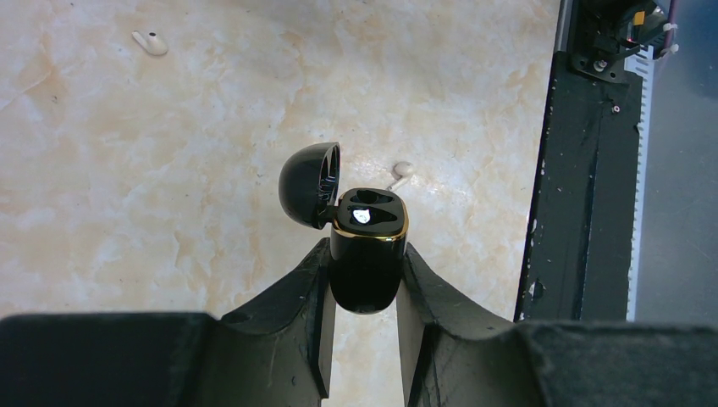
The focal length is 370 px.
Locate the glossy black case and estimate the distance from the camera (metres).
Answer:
(367,263), 0.101 metres

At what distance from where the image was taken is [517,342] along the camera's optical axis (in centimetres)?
3.4

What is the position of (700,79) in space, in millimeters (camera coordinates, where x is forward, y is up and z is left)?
(453, 155, -420)

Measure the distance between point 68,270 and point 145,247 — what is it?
5.5 centimetres

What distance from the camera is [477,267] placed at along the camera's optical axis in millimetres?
349

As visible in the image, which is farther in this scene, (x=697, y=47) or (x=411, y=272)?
(x=697, y=47)

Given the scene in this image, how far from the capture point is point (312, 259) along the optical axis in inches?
4.67

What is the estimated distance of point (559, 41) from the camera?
42.1 centimetres

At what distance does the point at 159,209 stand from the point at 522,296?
1.109 feet

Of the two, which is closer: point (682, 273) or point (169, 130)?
point (169, 130)

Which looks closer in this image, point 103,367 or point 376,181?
point 103,367

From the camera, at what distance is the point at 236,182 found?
0.315 meters

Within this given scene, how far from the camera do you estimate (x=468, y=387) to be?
0.050m

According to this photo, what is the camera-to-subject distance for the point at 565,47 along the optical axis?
41.9 cm

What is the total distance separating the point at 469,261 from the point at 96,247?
1.041 feet

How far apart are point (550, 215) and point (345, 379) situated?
257mm

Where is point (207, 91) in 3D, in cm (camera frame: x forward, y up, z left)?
(32.3, 9.9, 13.9)

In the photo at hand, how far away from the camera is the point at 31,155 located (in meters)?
0.285
